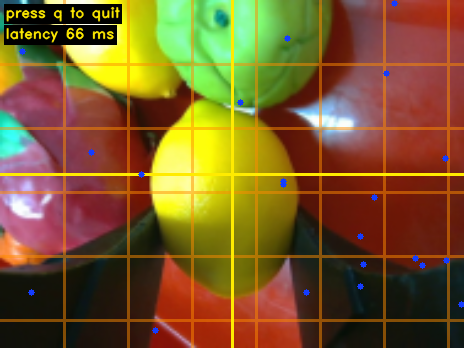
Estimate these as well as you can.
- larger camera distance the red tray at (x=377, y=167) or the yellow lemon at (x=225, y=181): the red tray
